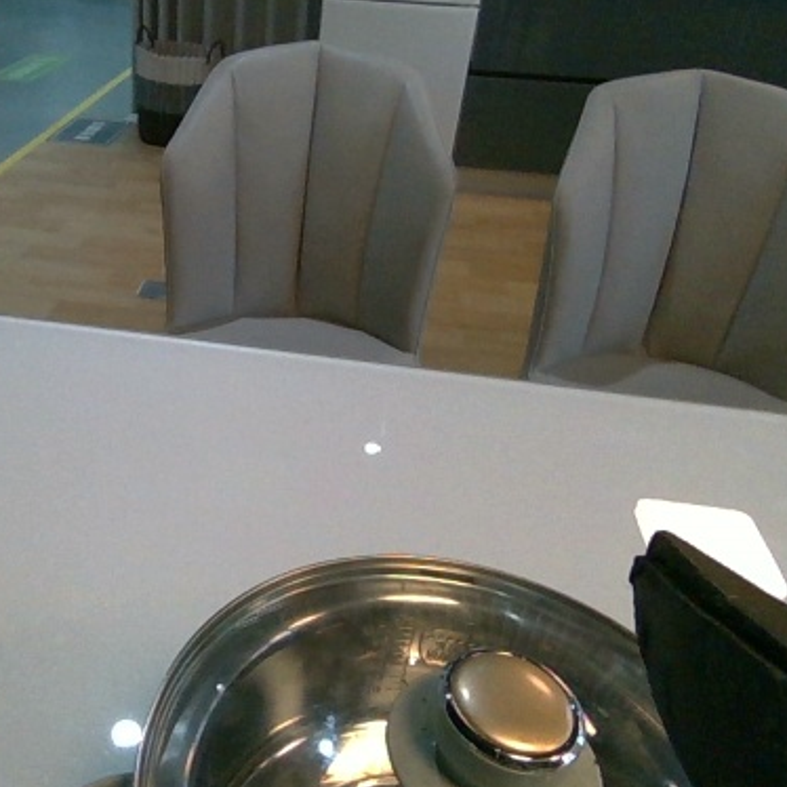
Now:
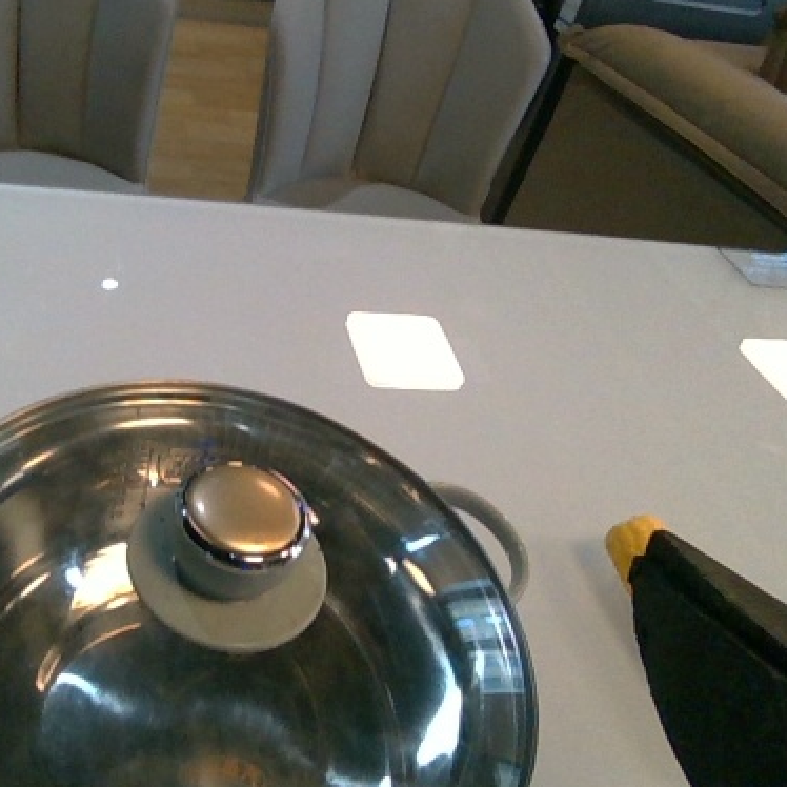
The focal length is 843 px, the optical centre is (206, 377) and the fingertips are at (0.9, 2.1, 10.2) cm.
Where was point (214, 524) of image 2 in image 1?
[479, 714]
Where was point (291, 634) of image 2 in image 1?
out of view
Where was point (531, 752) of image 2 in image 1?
out of view
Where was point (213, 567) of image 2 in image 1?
[477, 760]
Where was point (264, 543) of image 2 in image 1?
[533, 744]
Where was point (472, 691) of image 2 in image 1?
out of view
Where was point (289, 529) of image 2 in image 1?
[561, 732]
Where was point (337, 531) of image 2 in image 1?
[616, 745]
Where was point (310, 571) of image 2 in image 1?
[584, 783]
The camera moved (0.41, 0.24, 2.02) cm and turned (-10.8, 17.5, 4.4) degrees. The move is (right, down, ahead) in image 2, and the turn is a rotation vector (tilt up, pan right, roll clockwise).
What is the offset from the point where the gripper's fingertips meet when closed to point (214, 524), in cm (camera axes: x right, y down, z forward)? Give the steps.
In image 1: (479, 714)
Lens distortion: small
With the camera's turn undone = (479, 714) rotated by (10.8, -17.5, -4.4) degrees = (222, 518)
Parallax in x = 222 - 214 = 8 px, too small to triangulate
Estimated depth: about 27.2 cm
Right of the camera = (x - centre x) * depth / focal length = (214 - 206) * 27.2 / 843 = 0.3 cm
Down from the camera = (y - centre y) * depth / focal length = (524 - 377) * 27.2 / 843 = 4.7 cm
From the fingertips = (right, down, depth) - fingertips = (0.3, 4.7, 27.2) - (0.9, 2.1, 10.2) = (-0.6, 2.6, 17.0) cm
Would the fingertips close on that exact spot? no
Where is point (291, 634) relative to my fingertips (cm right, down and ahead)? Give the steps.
In image 1: out of view, so can't triangulate
Estimated depth: about 27.5 cm
Right of the camera = (x - centre x) * depth / focal length = (291 - 206) * 27.5 / 843 = 2.8 cm
Down from the camera = (y - centre y) * depth / focal length = (634 - 377) * 27.5 / 843 = 8.4 cm
From the fingertips = (right, down, depth) - fingertips = (2.8, 8.4, 27.5) - (0.9, 2.1, 10.2) = (1.9, 6.3, 17.3) cm
Would the fingertips close on that exact spot? no
